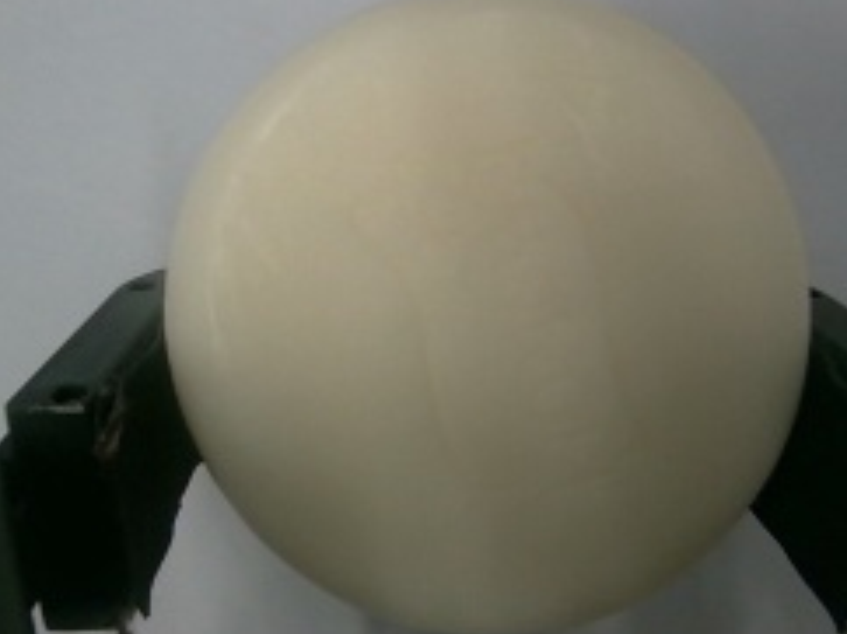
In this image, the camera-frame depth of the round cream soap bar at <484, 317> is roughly 6.0 cm.
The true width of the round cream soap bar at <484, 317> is 5.5 cm.
